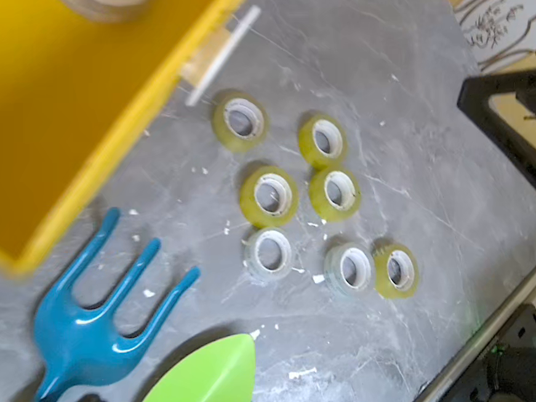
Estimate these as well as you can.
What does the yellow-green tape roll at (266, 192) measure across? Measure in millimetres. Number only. 51
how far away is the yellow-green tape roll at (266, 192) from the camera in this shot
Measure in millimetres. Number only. 367
